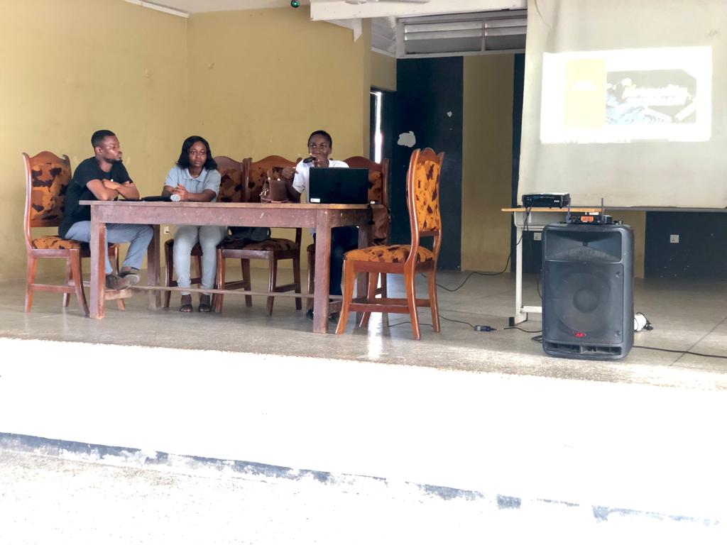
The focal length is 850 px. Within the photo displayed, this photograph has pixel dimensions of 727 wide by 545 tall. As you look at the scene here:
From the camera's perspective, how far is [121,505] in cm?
310

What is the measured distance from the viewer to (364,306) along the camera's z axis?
4.11m

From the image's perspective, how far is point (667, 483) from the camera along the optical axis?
119 inches

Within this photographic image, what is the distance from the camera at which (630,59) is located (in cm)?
549

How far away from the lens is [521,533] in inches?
114

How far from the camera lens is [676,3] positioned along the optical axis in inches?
212

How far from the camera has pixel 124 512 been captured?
3.01 meters

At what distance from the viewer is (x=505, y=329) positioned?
4.45 meters

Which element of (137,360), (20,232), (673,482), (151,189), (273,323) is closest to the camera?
(673,482)

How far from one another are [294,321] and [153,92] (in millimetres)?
4340

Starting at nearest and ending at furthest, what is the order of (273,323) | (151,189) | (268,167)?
(273,323), (268,167), (151,189)

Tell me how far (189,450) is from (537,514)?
59.1 inches

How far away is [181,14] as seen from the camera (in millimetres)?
8422

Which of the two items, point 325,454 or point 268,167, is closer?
point 325,454

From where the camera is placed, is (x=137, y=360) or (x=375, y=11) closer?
(x=137, y=360)

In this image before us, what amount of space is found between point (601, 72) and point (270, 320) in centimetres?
275

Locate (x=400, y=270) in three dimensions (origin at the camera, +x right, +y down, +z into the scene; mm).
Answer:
(176, -12, 4070)

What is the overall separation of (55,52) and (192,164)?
269cm

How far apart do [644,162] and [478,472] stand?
2.96m

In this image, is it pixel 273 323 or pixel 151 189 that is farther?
pixel 151 189

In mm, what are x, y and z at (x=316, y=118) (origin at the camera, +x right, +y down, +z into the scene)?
(-449, -1484, 8172)

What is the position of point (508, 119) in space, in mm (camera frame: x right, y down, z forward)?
(1574, -1659, 9180)

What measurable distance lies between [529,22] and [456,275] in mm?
3180
